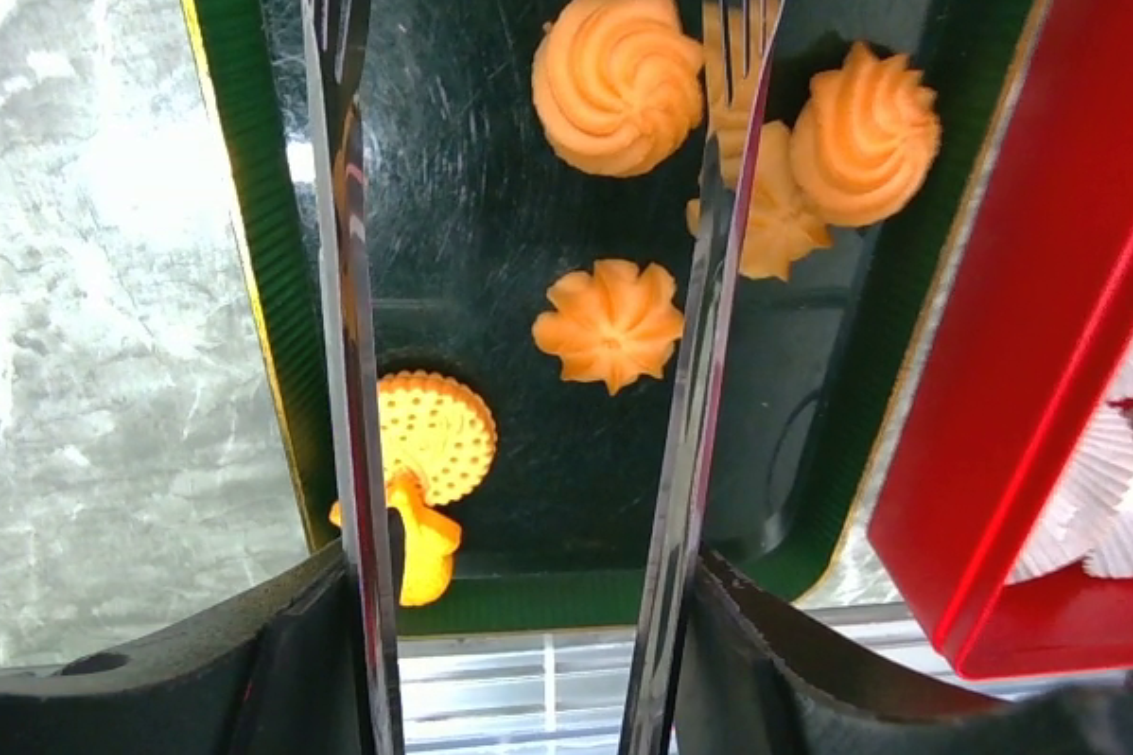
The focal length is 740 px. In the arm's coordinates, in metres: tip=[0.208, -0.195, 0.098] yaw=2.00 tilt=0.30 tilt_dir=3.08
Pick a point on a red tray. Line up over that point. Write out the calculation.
Red tray: at (1063, 258)
Spot straight below the gripper: (500, 336)
Offset right in the picture ~ 0.139 m
Offset up in the picture ~ 0.033 m
Picture right, in the arm's axes = (cos(yaw), sin(yaw)) = (cos(2.00), sin(2.00)) = (-0.416, 0.909)
Picture up, in the arm's axes = (-sin(yaw), cos(yaw)) = (-0.909, -0.416)
Move = offset right * picture right + offset up * picture up = 0.139 * (-0.416, 0.909) + 0.033 * (-0.909, -0.416) = (-0.088, 0.113) m
Target = tip + move = (0.208, -0.195) + (-0.088, 0.113) = (0.120, -0.082) m
Length of the move = sqrt((-0.088)**2 + 0.113**2) = 0.143 m
Lined up to begin with (within 0.02 m)? 0.143 >= 0.02, so no
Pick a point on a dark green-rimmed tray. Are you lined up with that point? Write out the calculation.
Dark green-rimmed tray: at (479, 216)
Spot straight below the gripper: (500, 336)
Offset right in the picture ~ -0.004 m
Offset up in the picture ~ 0.036 m
Picture right, in the arm's axes = (cos(yaw), sin(yaw)) = (cos(2.00), sin(2.00)) = (-0.416, 0.909)
Picture up, in the arm's axes = (-sin(yaw), cos(yaw)) = (-0.909, -0.416)
Move = offset right * picture right + offset up * picture up = -0.004 * (-0.416, 0.909) + 0.036 * (-0.909, -0.416) = (-0.031, -0.019) m
Target = tip + move = (0.208, -0.195) + (-0.031, -0.019) = (0.177, -0.214) m
Length of the move = sqrt((-0.031)**2 + (-0.019)**2) = 0.036 m
Lined up (within 0.02 m)? 0.036 >= 0.02, so no
